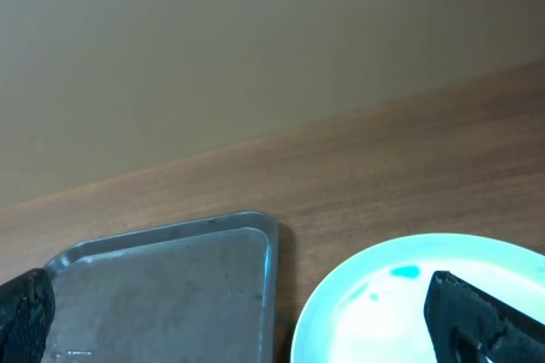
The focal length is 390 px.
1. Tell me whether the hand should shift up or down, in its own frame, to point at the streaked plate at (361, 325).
down
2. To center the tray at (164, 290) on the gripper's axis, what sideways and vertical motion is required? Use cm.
7.5 centimeters left, then 21.7 centimeters down
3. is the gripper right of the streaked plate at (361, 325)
no
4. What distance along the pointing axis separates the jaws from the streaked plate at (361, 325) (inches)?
5.1 inches
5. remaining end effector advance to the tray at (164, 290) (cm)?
21.6 centimeters
